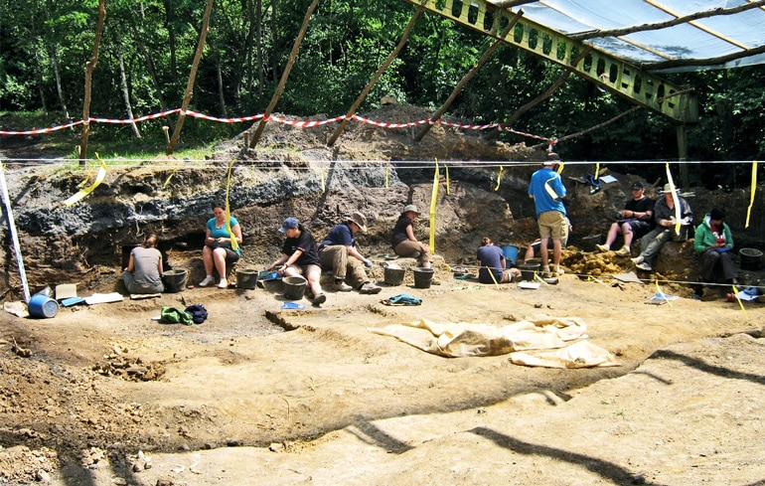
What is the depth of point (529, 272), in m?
12.023
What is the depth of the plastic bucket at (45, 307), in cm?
918.0
